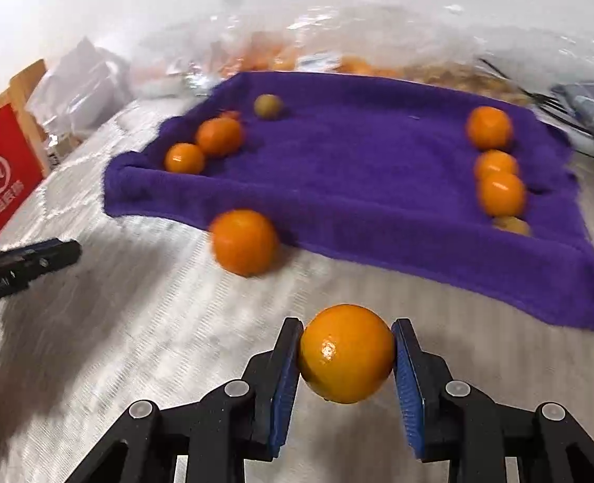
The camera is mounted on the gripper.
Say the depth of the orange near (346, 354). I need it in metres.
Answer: 0.096 metres
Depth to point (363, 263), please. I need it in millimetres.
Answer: 186 millimetres
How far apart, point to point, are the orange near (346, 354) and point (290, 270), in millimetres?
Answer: 99 millimetres
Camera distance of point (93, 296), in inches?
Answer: 7.7 inches
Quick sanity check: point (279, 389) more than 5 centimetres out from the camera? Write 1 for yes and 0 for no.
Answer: 1
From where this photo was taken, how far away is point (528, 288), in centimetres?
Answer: 14.2 centimetres
